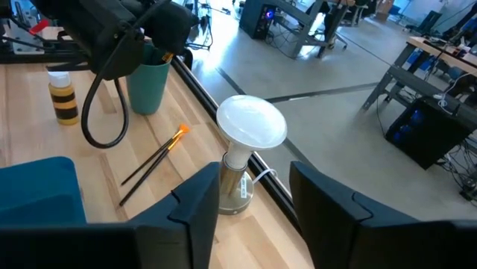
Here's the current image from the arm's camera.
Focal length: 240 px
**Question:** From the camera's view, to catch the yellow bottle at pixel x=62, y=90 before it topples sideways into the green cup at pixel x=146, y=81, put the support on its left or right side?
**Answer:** right

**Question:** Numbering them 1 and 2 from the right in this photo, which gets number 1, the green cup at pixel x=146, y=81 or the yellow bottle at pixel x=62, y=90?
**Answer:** the green cup

